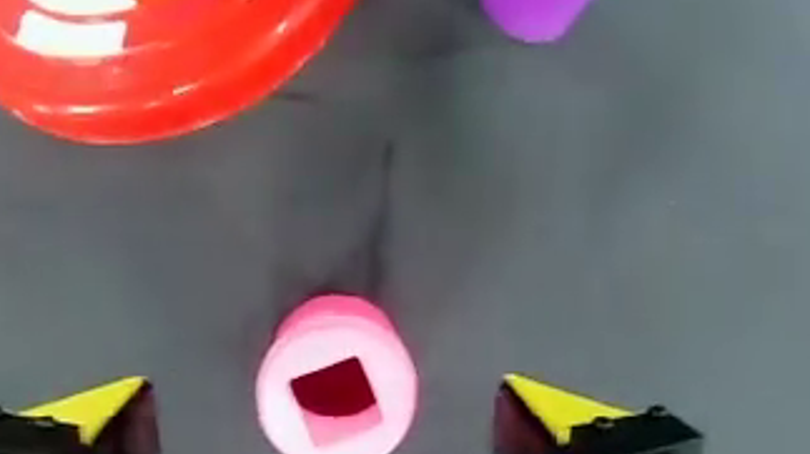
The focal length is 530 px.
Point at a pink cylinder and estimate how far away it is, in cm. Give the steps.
Pixel: (337, 380)
Endpoints: (257, 385), (415, 385)
Size in the image = 415 - 257 = 158 px
True size ≈ 3.2 cm
Distance from the camera = focal length * true size / size in the image = 530 * 3.2 / 158 = 10.7 cm
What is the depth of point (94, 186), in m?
0.17
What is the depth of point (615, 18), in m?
0.17
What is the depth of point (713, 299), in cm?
16.3
